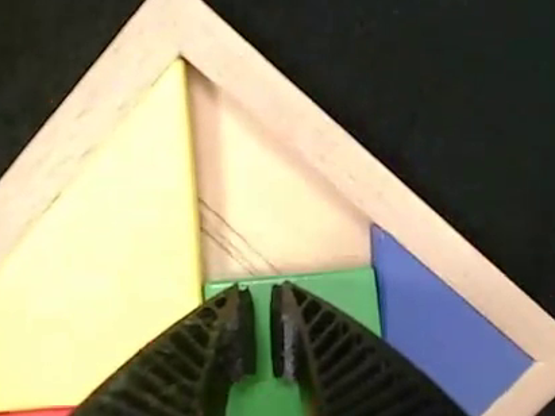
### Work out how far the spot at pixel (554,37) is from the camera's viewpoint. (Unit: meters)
0.127

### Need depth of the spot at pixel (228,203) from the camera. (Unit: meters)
0.128

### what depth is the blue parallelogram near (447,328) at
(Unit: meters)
0.132

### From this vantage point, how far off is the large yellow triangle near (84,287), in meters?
0.124

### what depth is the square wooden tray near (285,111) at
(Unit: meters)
0.119

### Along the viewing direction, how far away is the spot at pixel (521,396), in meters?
0.136

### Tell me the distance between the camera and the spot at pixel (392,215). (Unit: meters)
0.125

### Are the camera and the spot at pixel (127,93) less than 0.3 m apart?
Yep

